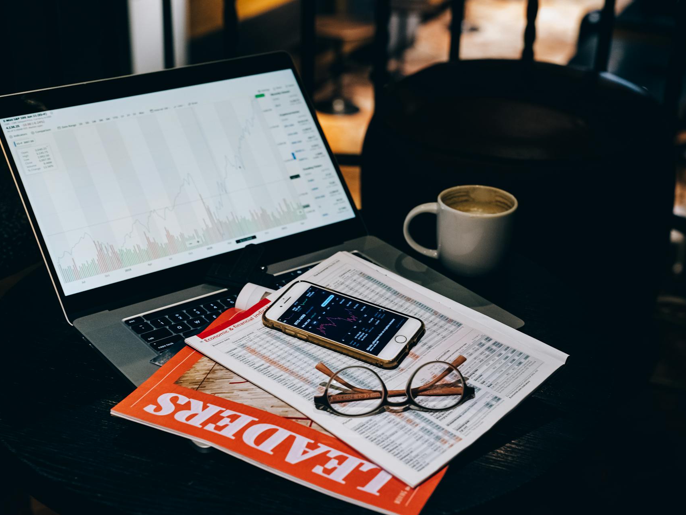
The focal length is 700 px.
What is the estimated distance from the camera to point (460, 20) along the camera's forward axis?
145cm

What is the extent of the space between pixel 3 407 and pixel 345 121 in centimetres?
343

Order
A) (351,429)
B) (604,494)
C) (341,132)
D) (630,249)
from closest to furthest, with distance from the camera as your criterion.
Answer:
1. (351,429)
2. (630,249)
3. (604,494)
4. (341,132)

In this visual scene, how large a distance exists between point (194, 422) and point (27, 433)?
166mm

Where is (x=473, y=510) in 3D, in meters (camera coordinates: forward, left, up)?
(0.58, -0.11, -0.21)

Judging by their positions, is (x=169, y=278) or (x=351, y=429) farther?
(x=169, y=278)

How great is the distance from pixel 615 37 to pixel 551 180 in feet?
7.57

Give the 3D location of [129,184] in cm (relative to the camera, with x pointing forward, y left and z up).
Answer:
(86, 26, 9)

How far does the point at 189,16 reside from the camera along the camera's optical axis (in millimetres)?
4022

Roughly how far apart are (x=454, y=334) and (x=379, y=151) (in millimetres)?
483

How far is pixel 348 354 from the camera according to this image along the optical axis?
2.29 ft

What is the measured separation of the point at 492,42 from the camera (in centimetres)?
613

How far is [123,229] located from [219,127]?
0.62 ft

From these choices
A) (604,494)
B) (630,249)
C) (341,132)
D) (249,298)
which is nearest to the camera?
(249,298)

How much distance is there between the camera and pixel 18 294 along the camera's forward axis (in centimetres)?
91

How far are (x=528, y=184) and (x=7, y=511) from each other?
1.10 m

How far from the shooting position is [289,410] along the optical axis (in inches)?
25.4

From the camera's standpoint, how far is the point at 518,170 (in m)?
1.01

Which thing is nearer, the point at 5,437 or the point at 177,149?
the point at 5,437

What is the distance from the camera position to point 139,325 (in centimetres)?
80

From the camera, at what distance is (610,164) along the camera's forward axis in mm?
1007

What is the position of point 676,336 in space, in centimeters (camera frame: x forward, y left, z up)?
(188, -90, -21)
